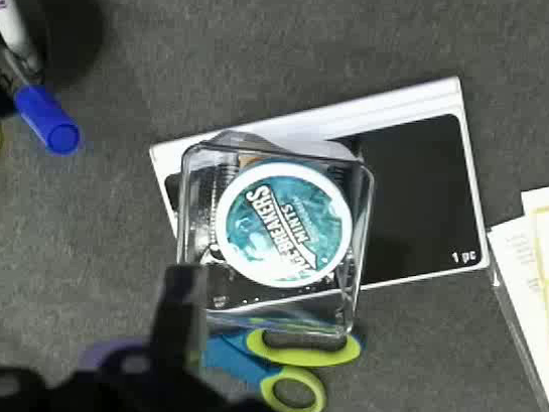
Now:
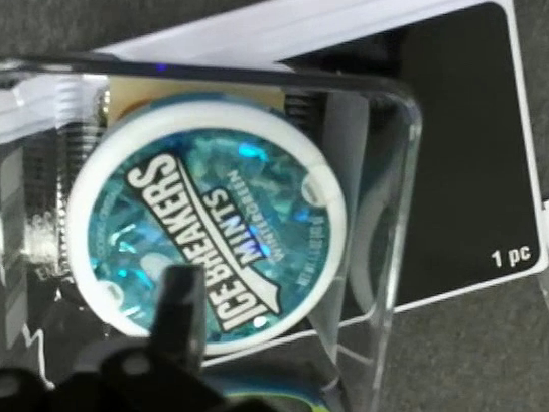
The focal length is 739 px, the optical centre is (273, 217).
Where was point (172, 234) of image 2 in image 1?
[265, 224]
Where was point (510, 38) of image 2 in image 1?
[462, 134]
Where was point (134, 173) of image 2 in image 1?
[249, 194]
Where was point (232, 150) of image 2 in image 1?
[295, 186]
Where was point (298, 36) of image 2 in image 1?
[343, 126]
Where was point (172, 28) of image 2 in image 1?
[278, 117]
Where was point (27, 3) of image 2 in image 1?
[205, 100]
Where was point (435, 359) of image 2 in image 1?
[423, 316]
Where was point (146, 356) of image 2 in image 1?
on the gripper
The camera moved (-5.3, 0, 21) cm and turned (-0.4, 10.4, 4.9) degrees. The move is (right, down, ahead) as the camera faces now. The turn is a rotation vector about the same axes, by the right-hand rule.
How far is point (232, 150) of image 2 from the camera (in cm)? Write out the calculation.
Match in image 1: (295, 186)
Lens distortion: small
Corrected for the turn = (295, 186) rotated by (0.4, -10.4, -4.9) degrees = (157, 184)
Shift in x = 157 - 232 = -75 px
Pixels from centre = 157 - 273 = -116 px
Depth = (focal length * move right - pixels from centre * move ahead) / shift = (739 * (-5.3) - (-116) * 21) / (-75) = (-3916.7 - (-2436)) / (-75) = -1480.7 / (-75) = 19.7 cm
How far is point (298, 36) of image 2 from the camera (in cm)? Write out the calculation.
Match in image 1: (343, 126)
Lens distortion: small
Corrected for the turn = (343, 126) rotated by (0.4, -10.4, -4.9) degrees = (200, 121)
Shift in x = 200 - 298 = -98 px
Pixels from centre = 200 - 273 = -73 px
Depth = (focal length * move right - pixels from centre * move ahead) / shift = (739 * (-5.3) - (-73) * 21) / (-98) = (-3916.7 - (-1533)) / (-98) = -2383.7 / (-98) = 24.3 cm
